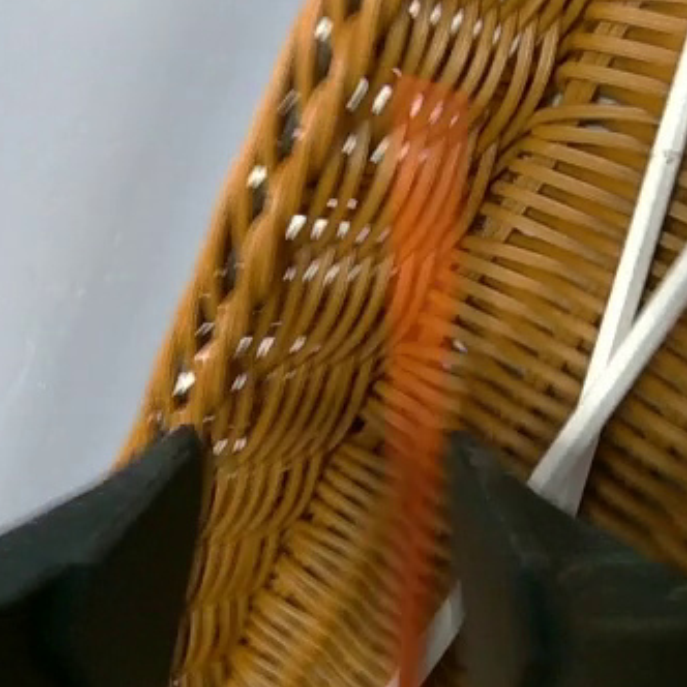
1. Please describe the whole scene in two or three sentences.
A brown woven wicker basket fills most of the view, with a plain pale grey surface visible at the upper left. Slender white sticks cross each other on the right, and a blurred, translucent-looking red-orange stick runs down the middle. Two dark gripper fingers extend into the lower part of the image.
2. quick check: the blurred red-orange chopstick at (421, 369) left or right of the tool tip
Right.
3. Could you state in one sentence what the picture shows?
The picture shows a close view of a woven wicker basket with thin white sticks and a blurred red-orange stick, seen between two dark gripper fingers.
4. How much more must the gripper move forward for its fingers to be level with the blurred red-orange chopstick at (421, 369) (millimetres)? Roughly is fine.
Approximately 39 millimetres.
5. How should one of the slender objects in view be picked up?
Grip it gently across its narrow width.
